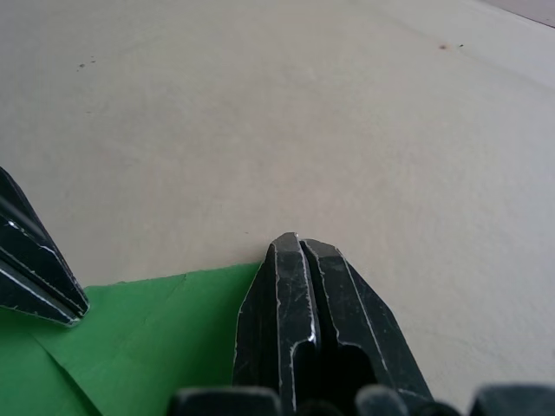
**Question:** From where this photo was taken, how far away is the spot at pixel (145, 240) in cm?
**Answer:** About 10.5 cm.

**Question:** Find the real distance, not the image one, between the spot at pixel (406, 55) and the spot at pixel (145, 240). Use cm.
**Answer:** About 13.8 cm.

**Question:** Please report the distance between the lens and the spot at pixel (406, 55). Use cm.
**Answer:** About 15.6 cm.

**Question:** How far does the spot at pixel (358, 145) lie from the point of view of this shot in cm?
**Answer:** About 12.6 cm.

